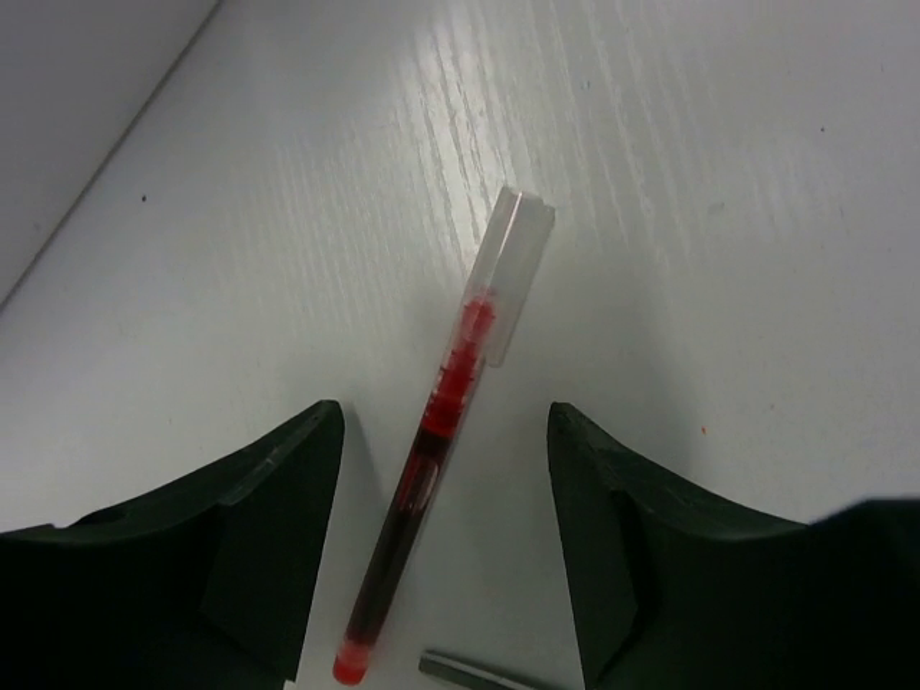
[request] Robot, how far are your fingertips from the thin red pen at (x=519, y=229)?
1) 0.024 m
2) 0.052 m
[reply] 2) 0.052 m
